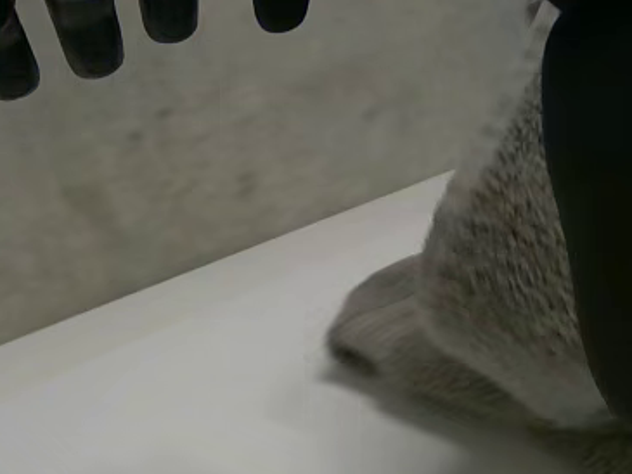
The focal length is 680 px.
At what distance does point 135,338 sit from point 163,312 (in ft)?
0.193

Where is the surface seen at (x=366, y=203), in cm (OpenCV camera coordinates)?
(6.5, -4.3, 88.8)

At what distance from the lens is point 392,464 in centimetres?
31.7

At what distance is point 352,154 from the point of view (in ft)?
2.862

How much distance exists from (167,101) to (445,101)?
1.390 feet

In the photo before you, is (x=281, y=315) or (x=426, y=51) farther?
(x=426, y=51)

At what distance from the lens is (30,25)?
2.077 ft

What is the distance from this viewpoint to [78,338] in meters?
0.582

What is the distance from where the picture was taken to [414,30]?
0.930 metres

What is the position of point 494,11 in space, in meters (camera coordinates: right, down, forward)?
(0.261, -0.331, 1.025)

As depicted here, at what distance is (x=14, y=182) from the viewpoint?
630mm

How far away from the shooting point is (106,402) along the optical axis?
17.02 inches

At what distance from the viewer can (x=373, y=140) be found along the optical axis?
0.894 meters

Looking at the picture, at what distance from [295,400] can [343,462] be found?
71 millimetres

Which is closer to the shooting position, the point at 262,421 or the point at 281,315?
the point at 262,421

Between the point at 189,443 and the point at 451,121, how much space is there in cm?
72.3

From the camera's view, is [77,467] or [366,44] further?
[366,44]

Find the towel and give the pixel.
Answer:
[485,300]
